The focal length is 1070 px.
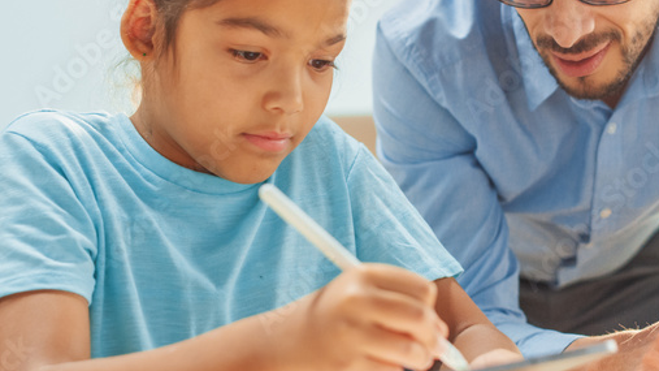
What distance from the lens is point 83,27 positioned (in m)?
3.70

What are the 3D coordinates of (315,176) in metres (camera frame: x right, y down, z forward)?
(-0.01, -0.01, 1.11)

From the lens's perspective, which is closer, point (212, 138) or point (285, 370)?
point (285, 370)

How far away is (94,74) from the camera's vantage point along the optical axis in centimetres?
373

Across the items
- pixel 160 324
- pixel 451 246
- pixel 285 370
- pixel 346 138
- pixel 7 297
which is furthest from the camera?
pixel 451 246

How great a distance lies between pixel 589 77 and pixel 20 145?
28.8 inches

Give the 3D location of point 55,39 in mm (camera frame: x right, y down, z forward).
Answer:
(-904, -484, 3676)

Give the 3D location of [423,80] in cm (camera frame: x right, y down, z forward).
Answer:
(12, -14, 141)

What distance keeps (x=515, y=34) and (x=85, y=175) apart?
69cm

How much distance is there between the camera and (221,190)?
1025 mm

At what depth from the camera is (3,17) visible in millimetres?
3604

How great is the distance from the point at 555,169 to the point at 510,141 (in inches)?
3.8

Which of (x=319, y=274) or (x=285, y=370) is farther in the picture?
(x=319, y=274)

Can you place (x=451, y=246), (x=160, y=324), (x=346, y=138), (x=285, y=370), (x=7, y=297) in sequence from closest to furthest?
(x=285, y=370) → (x=7, y=297) → (x=160, y=324) → (x=346, y=138) → (x=451, y=246)

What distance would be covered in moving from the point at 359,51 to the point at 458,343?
10.1ft

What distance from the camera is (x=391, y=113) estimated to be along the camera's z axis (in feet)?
4.79

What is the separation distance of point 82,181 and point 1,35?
284cm

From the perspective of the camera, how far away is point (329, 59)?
1.00 m

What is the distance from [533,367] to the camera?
0.61 meters

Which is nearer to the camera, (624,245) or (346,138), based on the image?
(346,138)

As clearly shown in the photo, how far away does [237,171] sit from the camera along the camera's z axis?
3.34ft

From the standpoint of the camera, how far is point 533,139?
56.1 inches

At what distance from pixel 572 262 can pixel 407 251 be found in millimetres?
590
